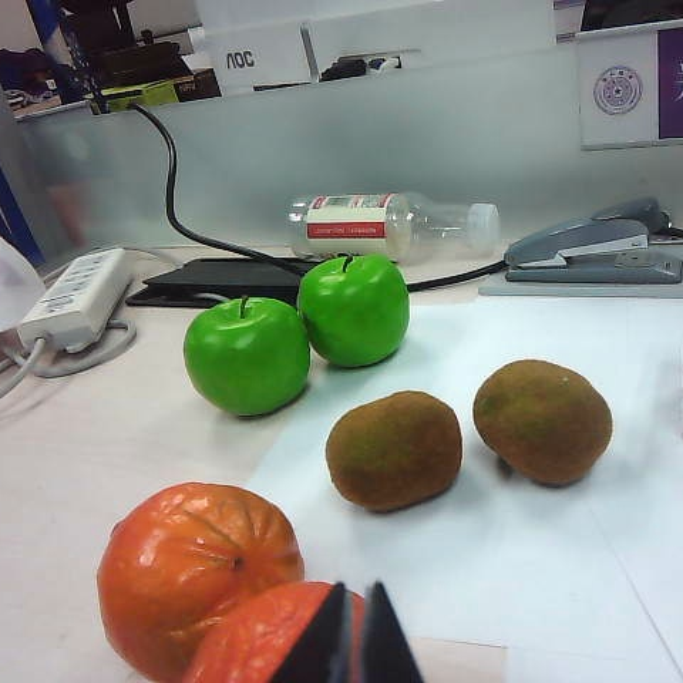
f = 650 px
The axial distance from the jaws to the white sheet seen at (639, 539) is 139 mm.
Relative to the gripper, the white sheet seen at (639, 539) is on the right.
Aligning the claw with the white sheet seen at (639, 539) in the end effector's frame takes 104 mm right and 144 mm down.
